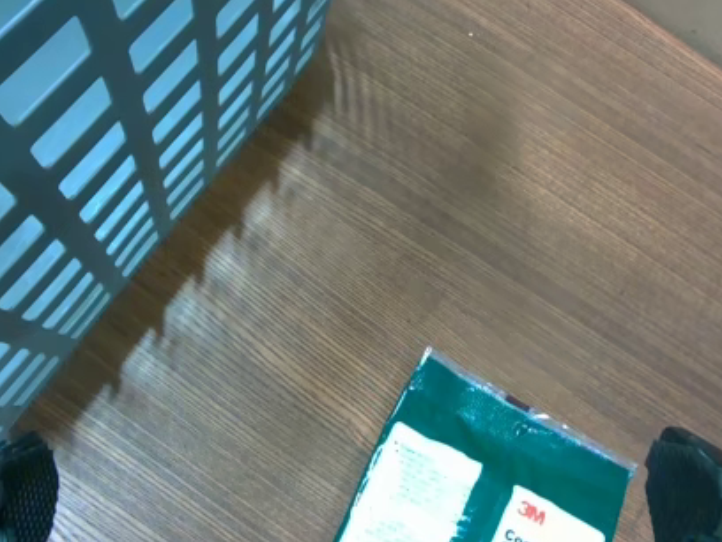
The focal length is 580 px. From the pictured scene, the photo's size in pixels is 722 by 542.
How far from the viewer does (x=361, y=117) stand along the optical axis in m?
0.379

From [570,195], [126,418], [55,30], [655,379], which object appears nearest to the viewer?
[55,30]

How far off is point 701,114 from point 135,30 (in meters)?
0.415

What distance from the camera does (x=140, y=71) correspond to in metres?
0.167

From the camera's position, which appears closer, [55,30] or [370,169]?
[55,30]

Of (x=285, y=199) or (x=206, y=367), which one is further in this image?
(x=285, y=199)

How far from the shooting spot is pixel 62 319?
0.768ft

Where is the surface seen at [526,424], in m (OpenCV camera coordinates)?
(0.094, 0.087, 0.328)

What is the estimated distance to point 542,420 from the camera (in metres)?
0.333

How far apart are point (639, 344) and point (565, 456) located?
89 mm

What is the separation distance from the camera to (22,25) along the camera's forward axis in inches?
4.51

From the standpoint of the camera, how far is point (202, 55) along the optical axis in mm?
199

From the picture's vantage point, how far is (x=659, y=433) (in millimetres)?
344

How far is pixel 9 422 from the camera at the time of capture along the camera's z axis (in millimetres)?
253

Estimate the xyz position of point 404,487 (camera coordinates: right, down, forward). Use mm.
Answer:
(23, 113, 301)

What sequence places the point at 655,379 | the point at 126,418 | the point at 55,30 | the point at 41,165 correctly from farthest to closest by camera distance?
the point at 655,379
the point at 126,418
the point at 41,165
the point at 55,30

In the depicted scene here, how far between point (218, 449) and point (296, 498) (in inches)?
1.92

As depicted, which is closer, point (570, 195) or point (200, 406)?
point (200, 406)

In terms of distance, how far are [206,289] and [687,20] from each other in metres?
0.402

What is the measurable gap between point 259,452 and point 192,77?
19.8cm

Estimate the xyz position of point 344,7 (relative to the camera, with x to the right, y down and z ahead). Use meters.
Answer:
(-0.012, -0.187, 0.404)

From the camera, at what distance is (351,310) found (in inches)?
13.35
